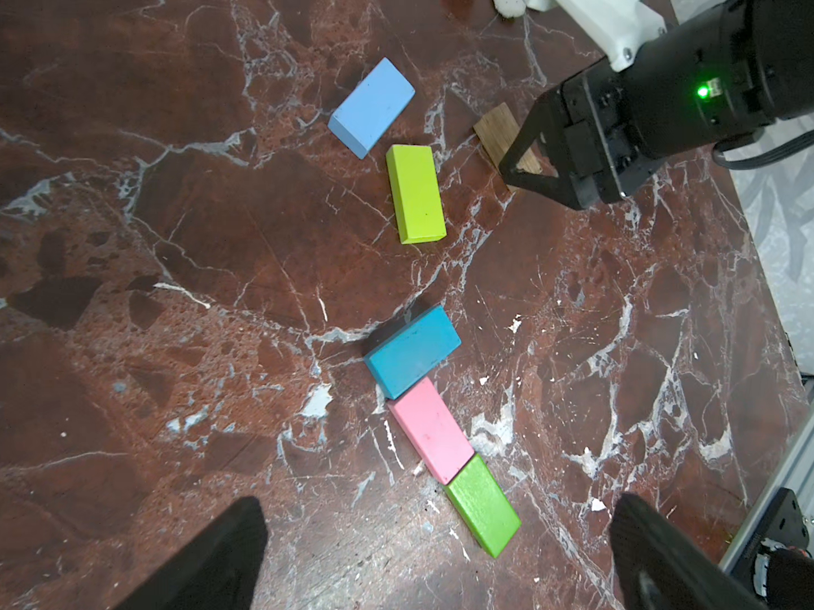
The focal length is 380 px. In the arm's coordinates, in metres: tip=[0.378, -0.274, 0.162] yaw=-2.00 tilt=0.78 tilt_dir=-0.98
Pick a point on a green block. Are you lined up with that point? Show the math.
Green block: pixel (480, 500)
Going straight down, the gripper lands at: (322, 433)
Error right in the image ≈ 0.101 m
Error up in the image ≈ -0.045 m
Image right, in the arm's axes = (cos(yaw), sin(yaw)) = (cos(-2.00), sin(-2.00)) = (-0.416, -0.909)
Image up, in the arm's axes = (-sin(yaw), cos(yaw)) = (0.909, -0.416)
Move = error right × image right + error up × image up = 0.101 × (-0.416, -0.909) + (-0.045) × (0.909, -0.416) = (-0.083, -0.073) m
Target = tip + move = (0.378, -0.274) + (-0.083, -0.073) = (0.295, -0.347) m
Length of the move = √((-0.083)² + (-0.073)²) = 0.111 m
Lined up (within 0.02 m)? 0.111 ≥ 0.02, so no
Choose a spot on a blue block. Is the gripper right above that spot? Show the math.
Blue block: pixel (378, 100)
Going straight down, the gripper lands at: (322, 433)
Error right in the image ≈ 0.023 m
Error up in the image ≈ 0.201 m
Image right, in the arm's axes = (cos(yaw), sin(yaw)) = (cos(-2.00), sin(-2.00)) = (-0.416, -0.909)
Image up, in the arm's axes = (-sin(yaw), cos(yaw)) = (0.909, -0.416)
Move = error right × image right + error up × image up = 0.023 × (-0.416, -0.909) + 0.201 × (0.909, -0.416) = (0.173, -0.105) m
Target = tip + move = (0.378, -0.274) + (0.173, -0.105) = (0.551, -0.379) m
Length of the move = √(0.173² + (-0.105)²) = 0.202 m
Lined up (within 0.02 m)? 0.202 ≥ 0.02, so no
